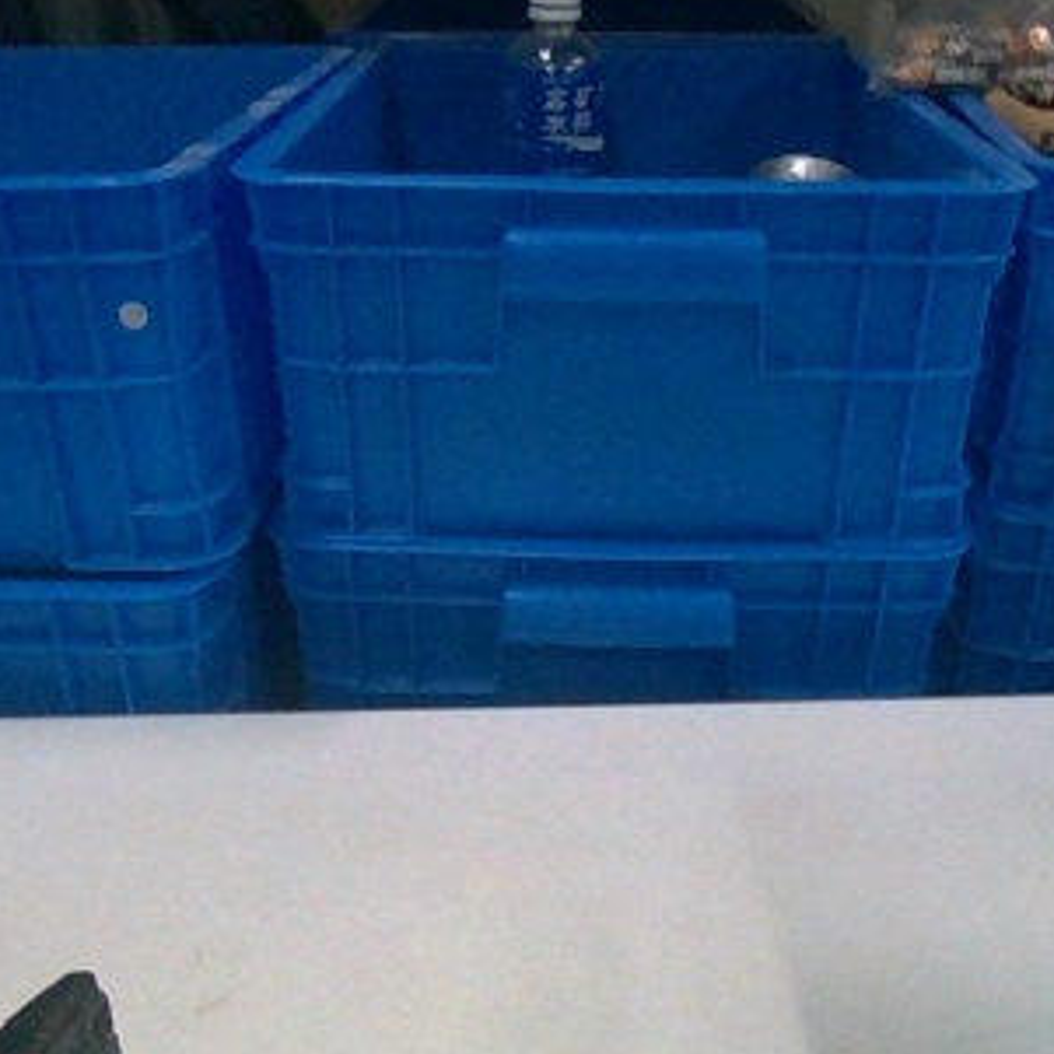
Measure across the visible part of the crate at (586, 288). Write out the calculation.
Actual size ~ 29.0 cm
Edge pixels: (272, 281), (986, 297)
Size in pixels = sqrt((986 - 272)**2 + (297 - 281)**2) = 714 px
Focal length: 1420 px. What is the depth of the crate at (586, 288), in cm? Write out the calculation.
Depth = focal length * actual size / size in pixels = 1420 * 29.0 / 714 = 57.7 cm
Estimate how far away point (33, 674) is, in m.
0.60
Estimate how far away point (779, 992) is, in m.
0.46
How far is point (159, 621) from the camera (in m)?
0.59
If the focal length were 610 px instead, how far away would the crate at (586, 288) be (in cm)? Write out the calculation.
Depth = focal length * actual size / size in pixels = 610 * 29.0 / 714 = 24.8 cm
